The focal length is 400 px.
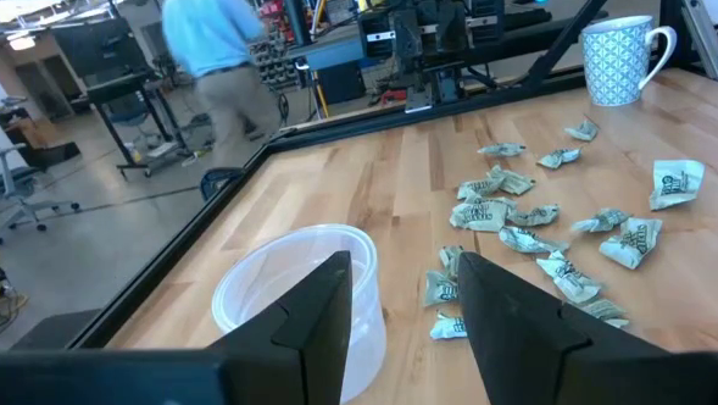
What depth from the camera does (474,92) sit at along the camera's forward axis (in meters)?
0.545

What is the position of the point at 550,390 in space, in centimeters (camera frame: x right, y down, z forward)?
(3.0, 3.0, 6.1)

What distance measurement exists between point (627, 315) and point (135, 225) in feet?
8.385

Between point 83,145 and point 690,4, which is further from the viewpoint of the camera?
point 83,145

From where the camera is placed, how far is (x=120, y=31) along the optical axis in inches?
119.39

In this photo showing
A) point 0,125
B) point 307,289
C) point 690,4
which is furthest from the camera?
point 0,125

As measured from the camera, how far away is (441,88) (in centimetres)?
53.8

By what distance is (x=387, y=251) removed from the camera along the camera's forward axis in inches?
12.48

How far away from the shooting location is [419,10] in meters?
0.484

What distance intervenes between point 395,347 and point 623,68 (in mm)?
394

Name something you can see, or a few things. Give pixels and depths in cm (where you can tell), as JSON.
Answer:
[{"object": "blue shirt", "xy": [215, 32]}, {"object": "white patterned mug", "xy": [623, 55], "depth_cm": 41.2}]

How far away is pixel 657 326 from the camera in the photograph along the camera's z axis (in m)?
0.205

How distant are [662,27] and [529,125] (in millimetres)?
273

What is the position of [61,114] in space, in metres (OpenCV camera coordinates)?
(-2.706, -0.806, 3.633)

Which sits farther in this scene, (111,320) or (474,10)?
(474,10)

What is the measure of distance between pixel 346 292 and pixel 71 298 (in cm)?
225.7

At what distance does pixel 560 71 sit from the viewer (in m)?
0.495

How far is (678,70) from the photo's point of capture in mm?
466
